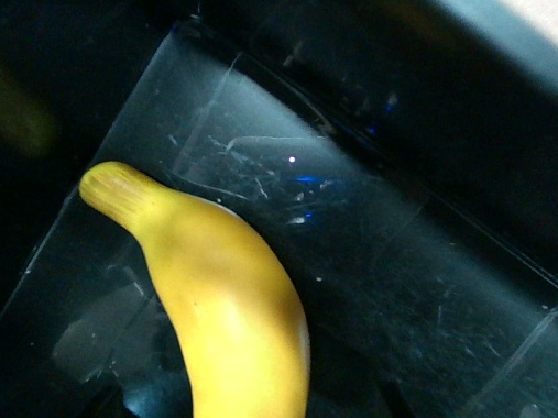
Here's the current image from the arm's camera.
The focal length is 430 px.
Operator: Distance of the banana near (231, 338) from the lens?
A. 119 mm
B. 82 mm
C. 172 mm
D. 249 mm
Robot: A.
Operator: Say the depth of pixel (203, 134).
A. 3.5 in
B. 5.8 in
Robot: B.
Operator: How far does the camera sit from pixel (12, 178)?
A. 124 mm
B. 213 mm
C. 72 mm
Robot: A.
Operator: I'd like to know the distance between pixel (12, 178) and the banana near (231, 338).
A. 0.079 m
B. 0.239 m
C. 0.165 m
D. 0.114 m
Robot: A.
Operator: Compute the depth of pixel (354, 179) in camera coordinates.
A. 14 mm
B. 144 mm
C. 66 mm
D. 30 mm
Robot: B.
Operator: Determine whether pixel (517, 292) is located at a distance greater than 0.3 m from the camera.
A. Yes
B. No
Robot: B.
